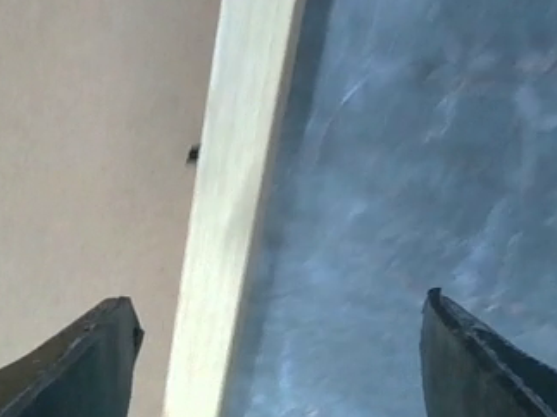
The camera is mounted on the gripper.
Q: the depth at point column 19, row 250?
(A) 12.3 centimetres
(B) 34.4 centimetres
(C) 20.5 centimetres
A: C
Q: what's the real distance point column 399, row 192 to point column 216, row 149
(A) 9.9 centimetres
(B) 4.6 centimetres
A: B
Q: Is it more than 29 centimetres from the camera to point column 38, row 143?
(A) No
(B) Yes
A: A
